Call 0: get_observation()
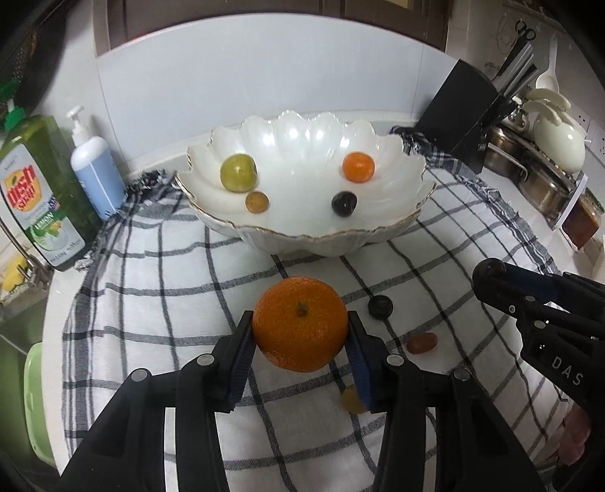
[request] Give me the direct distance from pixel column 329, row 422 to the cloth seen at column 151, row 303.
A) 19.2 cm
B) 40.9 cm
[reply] A) 19.2 cm
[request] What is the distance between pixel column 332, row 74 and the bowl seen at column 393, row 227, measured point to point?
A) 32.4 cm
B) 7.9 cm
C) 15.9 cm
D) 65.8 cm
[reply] A) 32.4 cm
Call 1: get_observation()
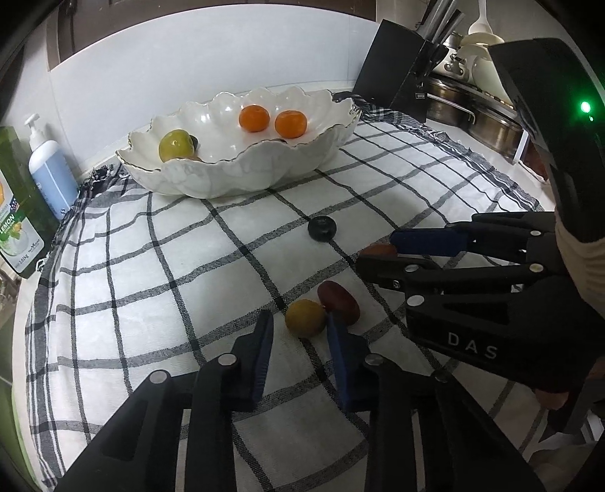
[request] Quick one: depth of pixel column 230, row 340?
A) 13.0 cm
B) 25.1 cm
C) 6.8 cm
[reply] A) 13.0 cm
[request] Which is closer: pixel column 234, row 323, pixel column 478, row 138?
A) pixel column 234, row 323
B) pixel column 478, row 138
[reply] A) pixel column 234, row 323
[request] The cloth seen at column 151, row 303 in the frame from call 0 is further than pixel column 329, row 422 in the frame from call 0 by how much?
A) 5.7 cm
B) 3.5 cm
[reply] A) 5.7 cm
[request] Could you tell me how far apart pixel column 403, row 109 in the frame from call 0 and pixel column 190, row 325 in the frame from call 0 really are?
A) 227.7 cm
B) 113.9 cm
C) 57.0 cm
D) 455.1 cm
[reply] C) 57.0 cm
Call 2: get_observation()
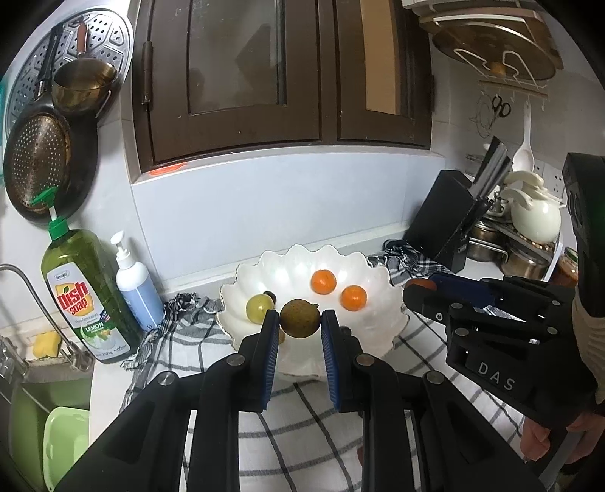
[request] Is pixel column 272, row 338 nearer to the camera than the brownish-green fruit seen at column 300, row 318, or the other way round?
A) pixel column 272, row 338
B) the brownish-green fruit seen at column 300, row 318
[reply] A) pixel column 272, row 338
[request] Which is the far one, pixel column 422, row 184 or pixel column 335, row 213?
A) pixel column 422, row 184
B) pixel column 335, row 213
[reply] A) pixel column 422, row 184
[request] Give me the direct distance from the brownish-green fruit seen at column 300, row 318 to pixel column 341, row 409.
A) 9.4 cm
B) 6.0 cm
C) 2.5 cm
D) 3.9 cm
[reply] B) 6.0 cm
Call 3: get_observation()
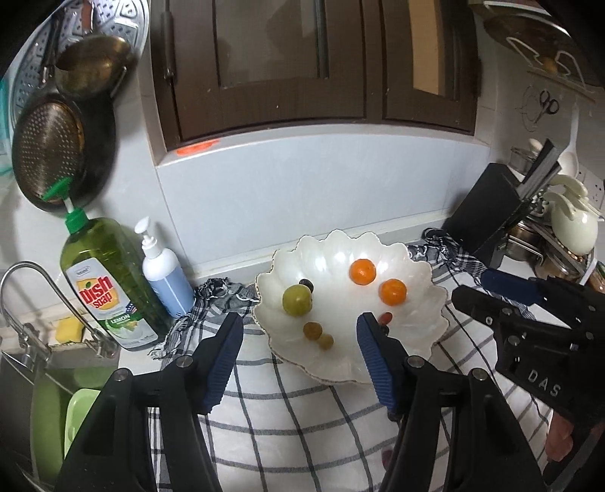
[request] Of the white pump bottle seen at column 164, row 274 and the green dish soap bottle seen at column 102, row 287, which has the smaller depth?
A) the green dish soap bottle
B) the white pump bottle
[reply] A) the green dish soap bottle
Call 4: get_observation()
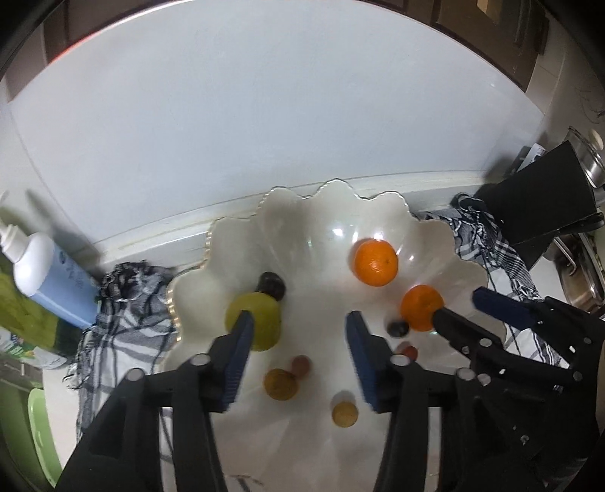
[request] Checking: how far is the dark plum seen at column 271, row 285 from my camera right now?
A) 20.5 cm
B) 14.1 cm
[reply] A) 20.5 cm
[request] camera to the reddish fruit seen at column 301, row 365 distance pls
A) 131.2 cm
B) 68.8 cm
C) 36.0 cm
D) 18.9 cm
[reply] D) 18.9 cm
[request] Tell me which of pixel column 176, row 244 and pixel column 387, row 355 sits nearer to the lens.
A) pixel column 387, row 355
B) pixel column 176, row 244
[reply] A) pixel column 387, row 355
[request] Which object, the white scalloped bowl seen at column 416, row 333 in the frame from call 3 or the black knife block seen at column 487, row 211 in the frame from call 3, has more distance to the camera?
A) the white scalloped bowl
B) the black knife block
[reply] B) the black knife block
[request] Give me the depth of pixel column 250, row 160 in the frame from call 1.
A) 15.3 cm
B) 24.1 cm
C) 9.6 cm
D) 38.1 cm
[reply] A) 15.3 cm
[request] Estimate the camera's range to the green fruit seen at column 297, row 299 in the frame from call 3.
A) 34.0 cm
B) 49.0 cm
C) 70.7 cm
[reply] A) 34.0 cm
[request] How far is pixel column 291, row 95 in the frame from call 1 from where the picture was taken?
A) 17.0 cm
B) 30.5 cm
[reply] B) 30.5 cm
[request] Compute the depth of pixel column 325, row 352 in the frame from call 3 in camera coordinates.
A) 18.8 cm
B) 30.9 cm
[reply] B) 30.9 cm
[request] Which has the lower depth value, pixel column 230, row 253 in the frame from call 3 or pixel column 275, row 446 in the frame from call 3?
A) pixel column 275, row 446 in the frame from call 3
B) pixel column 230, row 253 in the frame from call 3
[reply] A) pixel column 275, row 446 in the frame from call 3
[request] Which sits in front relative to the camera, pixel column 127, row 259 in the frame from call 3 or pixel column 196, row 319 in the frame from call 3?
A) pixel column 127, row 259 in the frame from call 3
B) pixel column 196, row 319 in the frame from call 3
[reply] A) pixel column 127, row 259 in the frame from call 3
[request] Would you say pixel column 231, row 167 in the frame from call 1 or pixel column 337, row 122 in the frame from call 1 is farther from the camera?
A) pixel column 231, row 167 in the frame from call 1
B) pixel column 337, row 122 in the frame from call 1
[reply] B) pixel column 337, row 122 in the frame from call 1
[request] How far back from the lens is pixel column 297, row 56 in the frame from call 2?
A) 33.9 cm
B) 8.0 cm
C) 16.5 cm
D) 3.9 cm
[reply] A) 33.9 cm
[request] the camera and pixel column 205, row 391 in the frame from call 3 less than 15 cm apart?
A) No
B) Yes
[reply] B) Yes
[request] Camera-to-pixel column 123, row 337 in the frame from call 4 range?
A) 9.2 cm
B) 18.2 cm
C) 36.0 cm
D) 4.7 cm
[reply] B) 18.2 cm
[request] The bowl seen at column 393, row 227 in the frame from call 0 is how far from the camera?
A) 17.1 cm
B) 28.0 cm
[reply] A) 17.1 cm
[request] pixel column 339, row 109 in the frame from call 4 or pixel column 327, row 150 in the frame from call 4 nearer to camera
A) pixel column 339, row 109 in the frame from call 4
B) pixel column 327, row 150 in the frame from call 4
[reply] A) pixel column 339, row 109 in the frame from call 4
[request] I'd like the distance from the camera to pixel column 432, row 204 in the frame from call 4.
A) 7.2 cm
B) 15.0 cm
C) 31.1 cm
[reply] C) 31.1 cm
